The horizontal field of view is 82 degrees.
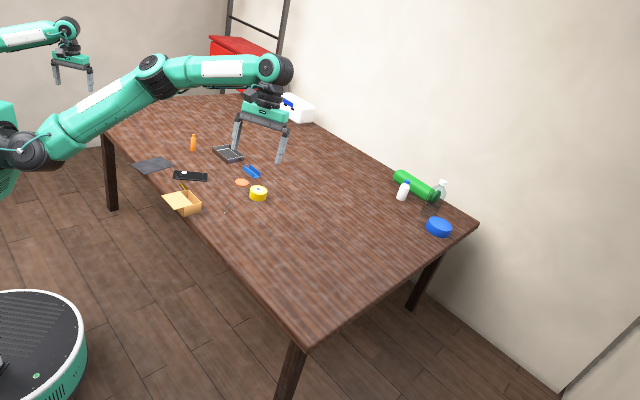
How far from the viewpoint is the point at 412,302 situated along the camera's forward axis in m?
2.346

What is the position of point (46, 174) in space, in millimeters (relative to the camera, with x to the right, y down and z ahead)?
(-2014, -188, 2694)

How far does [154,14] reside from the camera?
293.9 cm

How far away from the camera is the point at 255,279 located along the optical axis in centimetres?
129.6

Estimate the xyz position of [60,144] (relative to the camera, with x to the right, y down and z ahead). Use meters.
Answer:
(-0.697, -0.149, 0.982)

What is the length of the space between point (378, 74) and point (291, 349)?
1.812m

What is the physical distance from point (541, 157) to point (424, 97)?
73.4 cm

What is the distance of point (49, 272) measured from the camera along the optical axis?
2.005 m

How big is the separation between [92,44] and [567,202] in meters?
3.309

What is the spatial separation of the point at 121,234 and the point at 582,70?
270.2 cm

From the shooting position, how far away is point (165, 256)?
229.5cm

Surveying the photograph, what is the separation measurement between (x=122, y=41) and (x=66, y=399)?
8.377ft

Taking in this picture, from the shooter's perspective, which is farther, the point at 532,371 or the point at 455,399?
the point at 532,371

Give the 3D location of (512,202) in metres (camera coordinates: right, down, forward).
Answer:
(1.064, 0.014, 2.022)

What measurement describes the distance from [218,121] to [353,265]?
140.0 cm

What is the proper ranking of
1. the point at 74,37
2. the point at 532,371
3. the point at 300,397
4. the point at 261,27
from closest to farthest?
the point at 74,37, the point at 300,397, the point at 532,371, the point at 261,27

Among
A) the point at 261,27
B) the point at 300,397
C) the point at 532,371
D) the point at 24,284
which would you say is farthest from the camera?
the point at 261,27

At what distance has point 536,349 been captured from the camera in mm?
2129

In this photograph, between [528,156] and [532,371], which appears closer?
[528,156]

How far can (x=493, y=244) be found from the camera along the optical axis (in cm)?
215.4

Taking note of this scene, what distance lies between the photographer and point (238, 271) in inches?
51.77

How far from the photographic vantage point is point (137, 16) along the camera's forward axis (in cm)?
286.2
